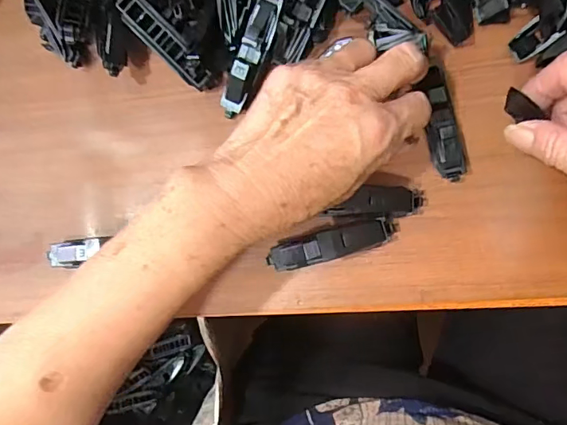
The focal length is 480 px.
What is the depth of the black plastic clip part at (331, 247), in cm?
30.1
